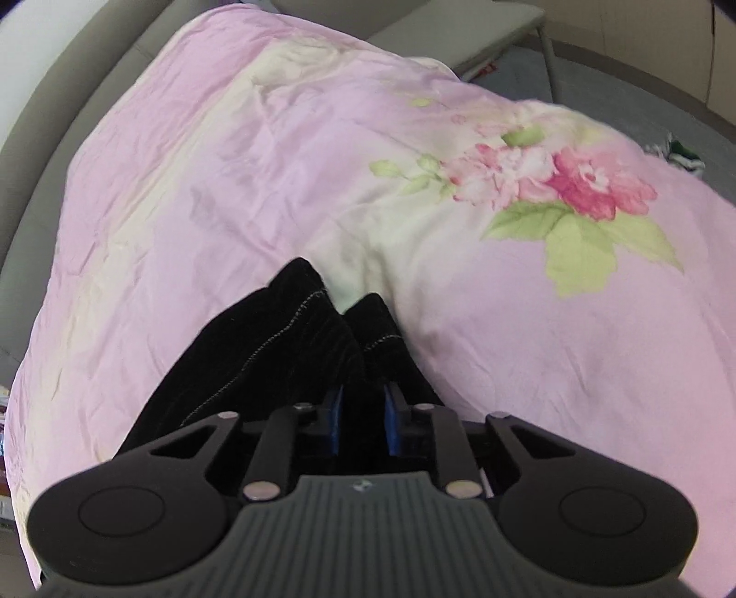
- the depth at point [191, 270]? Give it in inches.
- 13.0 in
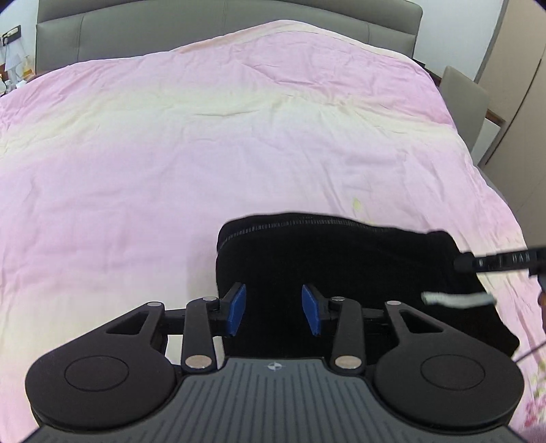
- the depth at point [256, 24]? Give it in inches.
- 30.4 in
